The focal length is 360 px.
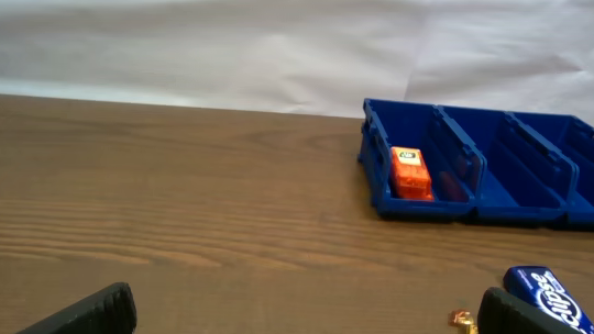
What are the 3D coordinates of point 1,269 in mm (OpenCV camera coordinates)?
(-247, 86, 295)

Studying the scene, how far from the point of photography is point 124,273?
0.30 m

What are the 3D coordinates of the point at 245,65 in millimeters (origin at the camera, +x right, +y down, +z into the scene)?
(-83, -165, 586)

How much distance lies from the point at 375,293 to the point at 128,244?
231mm

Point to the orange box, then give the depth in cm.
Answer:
(410, 173), 39.4 cm

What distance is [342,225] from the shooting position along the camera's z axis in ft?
1.25

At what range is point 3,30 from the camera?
1.826ft

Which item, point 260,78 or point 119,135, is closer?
point 119,135

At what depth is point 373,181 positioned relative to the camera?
1.389 ft

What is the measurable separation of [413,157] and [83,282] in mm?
354

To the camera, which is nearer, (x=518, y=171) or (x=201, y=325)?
(x=201, y=325)

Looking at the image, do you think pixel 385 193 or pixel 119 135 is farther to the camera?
pixel 119 135

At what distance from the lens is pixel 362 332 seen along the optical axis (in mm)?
272

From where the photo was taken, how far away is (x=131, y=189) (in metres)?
0.41

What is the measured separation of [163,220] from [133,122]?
0.824 ft

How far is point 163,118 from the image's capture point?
1.875 ft

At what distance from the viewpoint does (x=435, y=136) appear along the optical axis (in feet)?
1.50

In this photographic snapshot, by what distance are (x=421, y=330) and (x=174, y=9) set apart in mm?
533

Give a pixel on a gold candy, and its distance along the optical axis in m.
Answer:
(469,332), 0.271 m

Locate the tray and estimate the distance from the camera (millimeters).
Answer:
(516, 211), 378 millimeters
